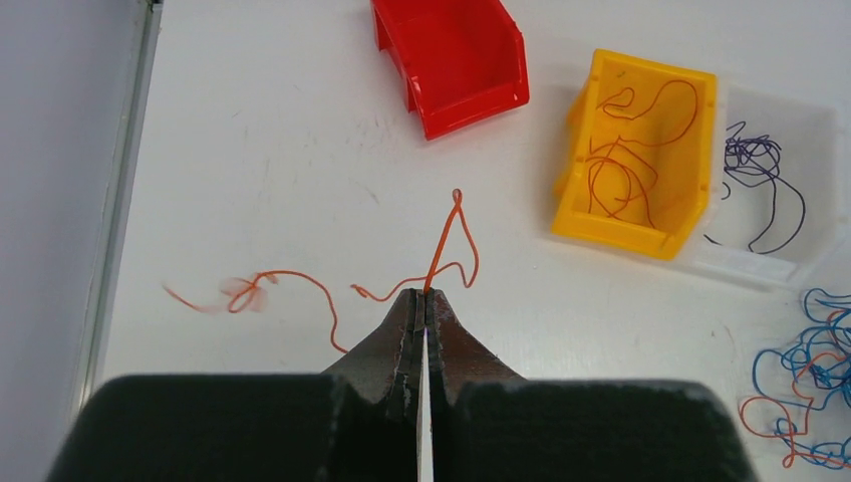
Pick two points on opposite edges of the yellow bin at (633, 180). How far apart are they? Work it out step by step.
Actual size ≈ 18.3 cm
Edges: (618, 247), (659, 64)
Size in the image = √((659 - 618)² + (247 - 64)²) = 188 px
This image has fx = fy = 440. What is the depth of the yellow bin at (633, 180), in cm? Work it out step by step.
Distance from the camera = focal length × actual size / size in the image = 440 × 18.3 / 188 = 42.8 cm
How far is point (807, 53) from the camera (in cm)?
51.2
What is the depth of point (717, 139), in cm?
39.5
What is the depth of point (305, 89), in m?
0.50
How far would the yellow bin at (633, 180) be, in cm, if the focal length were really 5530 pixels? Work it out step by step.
Distance from the camera = focal length × actual size / size in the image = 5530 × 18.3 / 188 = 538.3 cm
